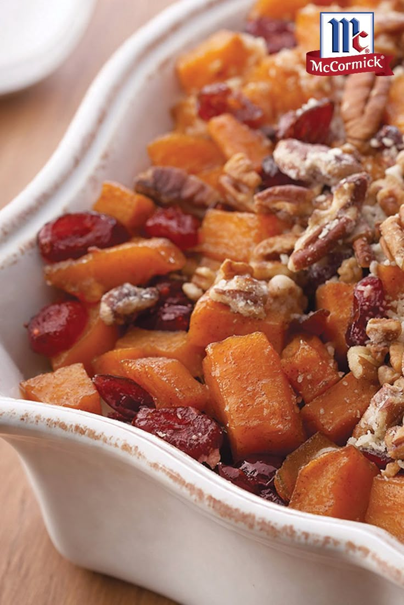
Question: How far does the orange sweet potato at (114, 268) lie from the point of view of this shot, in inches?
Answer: roughly 12.8 inches

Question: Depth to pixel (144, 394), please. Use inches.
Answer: roughly 11.8 inches

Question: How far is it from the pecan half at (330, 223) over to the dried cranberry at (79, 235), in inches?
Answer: roughly 2.6 inches

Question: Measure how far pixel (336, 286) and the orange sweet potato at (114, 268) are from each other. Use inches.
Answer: roughly 2.3 inches

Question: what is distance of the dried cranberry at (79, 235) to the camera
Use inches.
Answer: roughly 13.0 inches

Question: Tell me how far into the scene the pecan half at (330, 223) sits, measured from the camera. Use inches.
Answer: roughly 12.2 inches

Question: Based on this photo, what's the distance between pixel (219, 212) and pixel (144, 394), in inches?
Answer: roughly 2.4 inches

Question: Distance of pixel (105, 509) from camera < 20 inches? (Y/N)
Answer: Y

